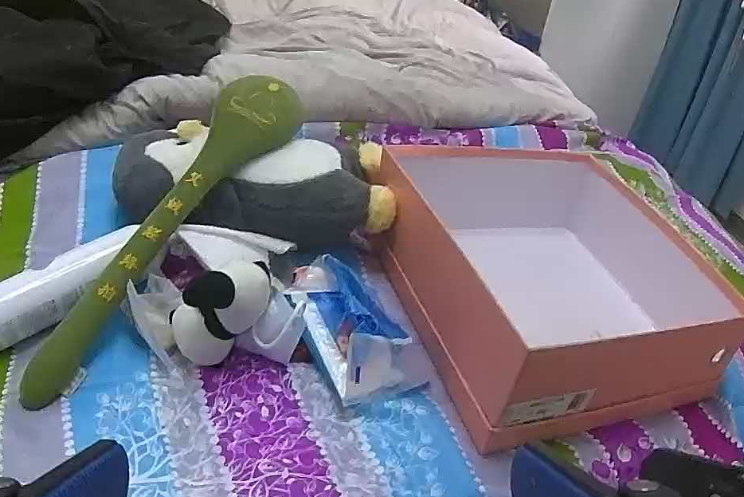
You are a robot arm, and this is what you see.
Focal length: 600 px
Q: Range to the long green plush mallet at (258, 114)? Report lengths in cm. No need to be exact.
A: approximately 62 cm
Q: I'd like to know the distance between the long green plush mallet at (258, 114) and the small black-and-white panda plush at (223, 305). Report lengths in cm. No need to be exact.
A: approximately 26 cm
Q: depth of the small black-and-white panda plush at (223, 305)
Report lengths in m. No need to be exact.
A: approximately 0.46 m
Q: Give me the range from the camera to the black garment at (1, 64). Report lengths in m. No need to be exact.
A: approximately 0.64 m
